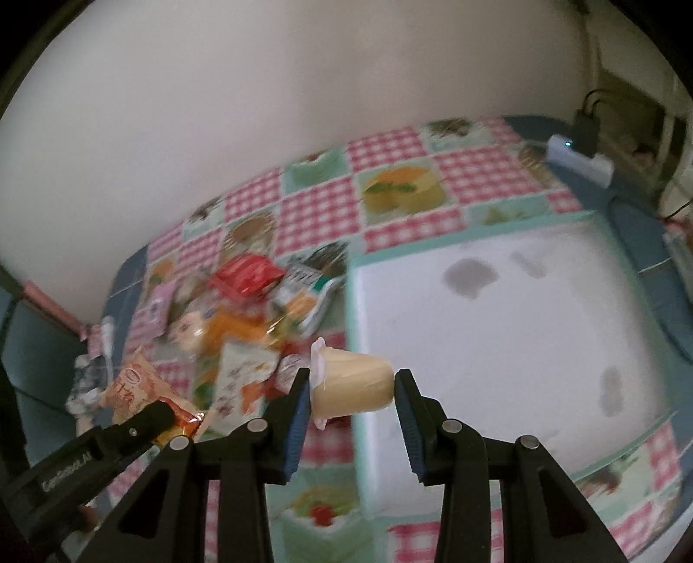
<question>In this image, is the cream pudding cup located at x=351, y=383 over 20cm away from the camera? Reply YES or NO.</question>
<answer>NO</answer>
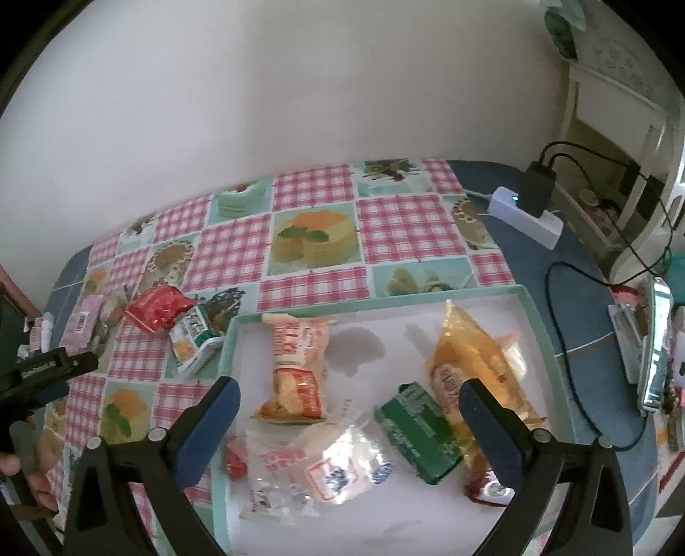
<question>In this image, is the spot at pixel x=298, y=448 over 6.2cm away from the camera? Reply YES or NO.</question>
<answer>YES</answer>
